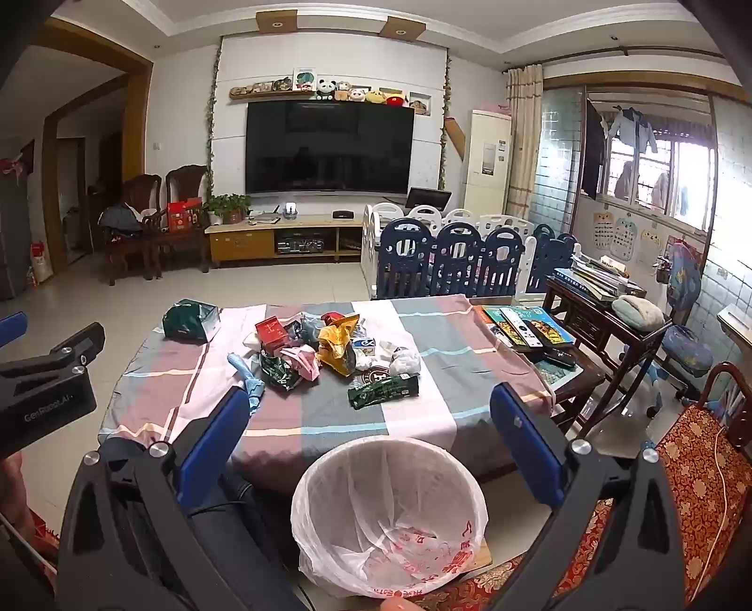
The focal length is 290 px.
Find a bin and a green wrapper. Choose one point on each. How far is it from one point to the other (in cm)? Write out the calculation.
Bin: pixel (390, 508), depth ≈ 47.6 cm
Green wrapper: pixel (383, 393), depth ≈ 55.3 cm
Gap across the image ≈ 23.4 cm
Depth gap = 55.3 - 47.6 = 7.7 cm
Straight-line distance = sqrt(gap across the image^2 + depth gap^2) = sqrt(23.4^2 + 7.7^2) = 24.6 cm
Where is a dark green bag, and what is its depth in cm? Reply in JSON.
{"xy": [191, 321], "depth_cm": 65.5}
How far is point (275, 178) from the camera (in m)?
2.555
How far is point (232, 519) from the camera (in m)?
0.276
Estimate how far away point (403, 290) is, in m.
1.996
